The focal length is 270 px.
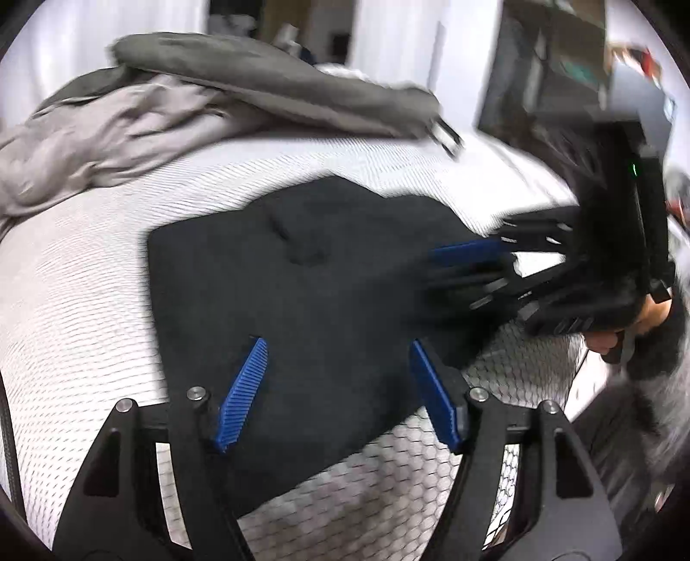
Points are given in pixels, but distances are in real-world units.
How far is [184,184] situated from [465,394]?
479mm

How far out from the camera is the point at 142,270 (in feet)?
0.771

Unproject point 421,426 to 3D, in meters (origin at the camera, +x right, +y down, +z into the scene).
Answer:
(0.059, 0.106, 0.159)

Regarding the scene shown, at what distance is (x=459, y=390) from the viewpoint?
0.256 feet

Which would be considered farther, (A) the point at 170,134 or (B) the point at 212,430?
(A) the point at 170,134

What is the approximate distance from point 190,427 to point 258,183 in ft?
1.321

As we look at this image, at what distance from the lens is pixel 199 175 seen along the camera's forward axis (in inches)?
16.05

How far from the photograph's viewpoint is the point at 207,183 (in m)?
0.390

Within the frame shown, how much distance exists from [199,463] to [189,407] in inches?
0.87

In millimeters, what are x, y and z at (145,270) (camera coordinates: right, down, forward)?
(-212, -5, 235)

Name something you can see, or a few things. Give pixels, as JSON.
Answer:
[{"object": "black pants", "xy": [302, 311]}, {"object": "bed", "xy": [78, 302]}]

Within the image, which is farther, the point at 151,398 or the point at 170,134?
the point at 170,134

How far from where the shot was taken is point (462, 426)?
2.50 inches

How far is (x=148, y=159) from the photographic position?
1.310ft

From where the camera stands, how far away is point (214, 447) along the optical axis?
55 millimetres

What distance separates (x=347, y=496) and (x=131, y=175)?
23.60 inches

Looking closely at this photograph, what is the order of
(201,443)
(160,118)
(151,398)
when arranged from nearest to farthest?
(201,443), (151,398), (160,118)

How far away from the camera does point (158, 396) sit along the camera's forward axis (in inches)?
5.73
